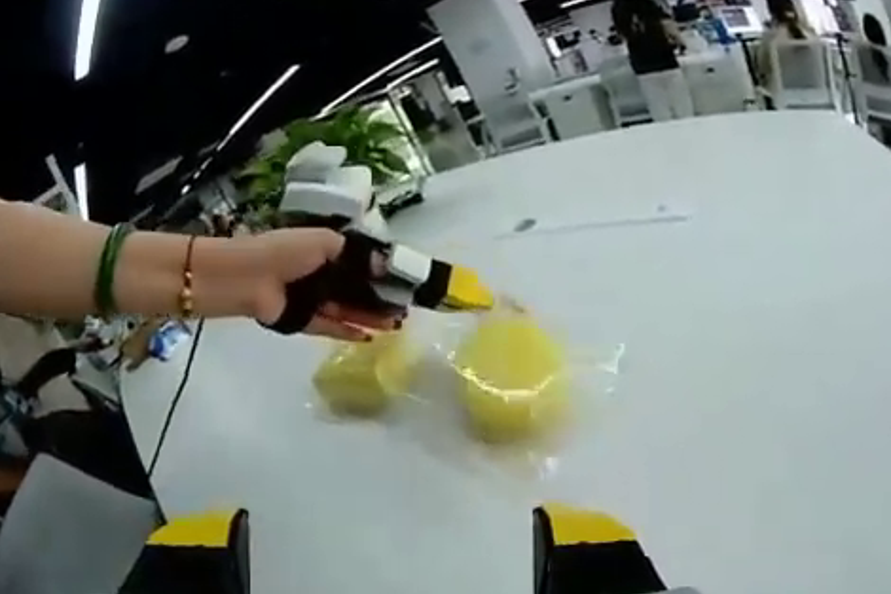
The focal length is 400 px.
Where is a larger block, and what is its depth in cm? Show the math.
Position in the image: (510, 378)
Edges: (459, 388), (567, 366)
Size in pixels = √((567 - 459)² + (388 - 366)²) = 110 px
Physical size ≈ 7.8 cm
Depth = focal length · physical size / size in pixels = 400 · 7.8 / 110 = 28.4 cm
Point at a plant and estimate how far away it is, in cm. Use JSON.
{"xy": [359, 135], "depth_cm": 80.0}
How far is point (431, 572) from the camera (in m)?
0.21
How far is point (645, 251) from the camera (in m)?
0.35
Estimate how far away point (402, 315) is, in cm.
33.1
